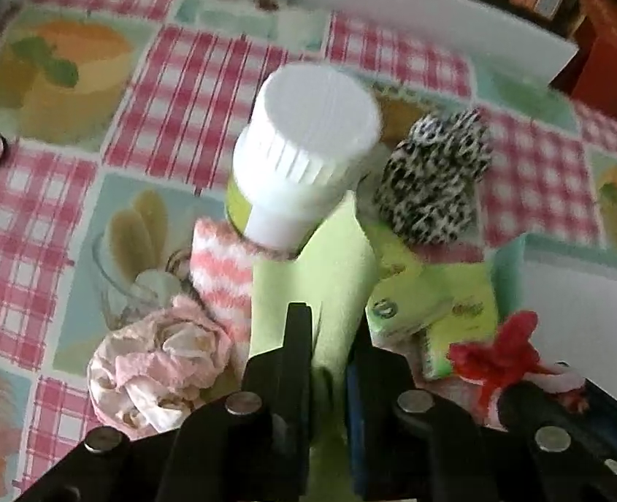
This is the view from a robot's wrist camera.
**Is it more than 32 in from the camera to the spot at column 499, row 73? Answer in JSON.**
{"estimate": false}

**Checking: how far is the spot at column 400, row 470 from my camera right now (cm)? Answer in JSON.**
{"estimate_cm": 7.2}

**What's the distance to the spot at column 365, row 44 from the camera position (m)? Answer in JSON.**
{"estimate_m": 0.319}

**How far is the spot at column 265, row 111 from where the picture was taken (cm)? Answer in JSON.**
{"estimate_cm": 15.9}

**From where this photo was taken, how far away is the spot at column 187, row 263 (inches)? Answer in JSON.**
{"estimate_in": 9.3}

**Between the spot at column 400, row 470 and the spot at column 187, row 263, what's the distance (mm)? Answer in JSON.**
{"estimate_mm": 187}

